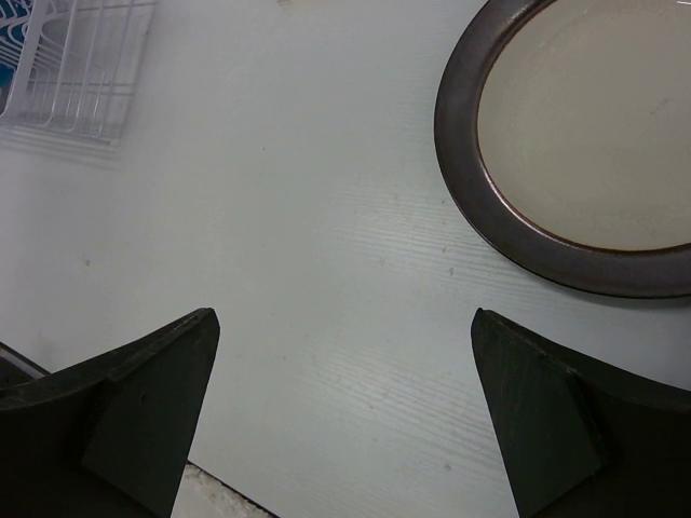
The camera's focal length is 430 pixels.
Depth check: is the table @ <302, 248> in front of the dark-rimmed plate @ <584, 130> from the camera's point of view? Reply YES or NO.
NO.

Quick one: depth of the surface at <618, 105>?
About 260 millimeters.

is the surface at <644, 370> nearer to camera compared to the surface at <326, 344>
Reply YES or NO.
YES.

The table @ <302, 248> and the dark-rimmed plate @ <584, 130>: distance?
About 218 millimeters.

